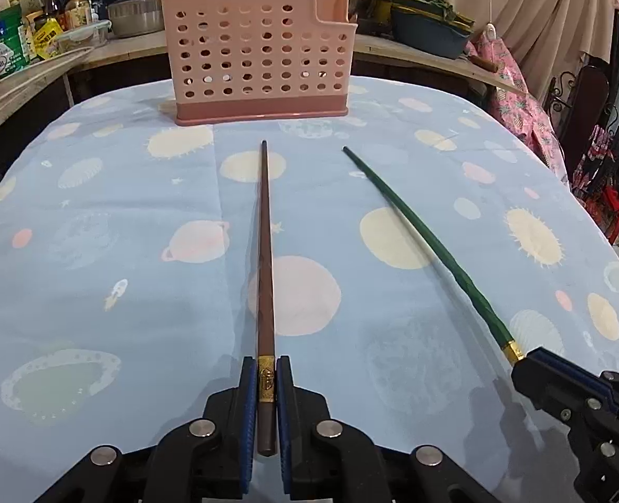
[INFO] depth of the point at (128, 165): 0.236 metres
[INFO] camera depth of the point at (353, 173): 0.247 metres
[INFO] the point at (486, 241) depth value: 0.213 metres
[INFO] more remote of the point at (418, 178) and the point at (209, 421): the point at (418, 178)
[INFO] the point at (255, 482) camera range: 0.100 metres
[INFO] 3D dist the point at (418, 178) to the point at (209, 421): 0.240 metres
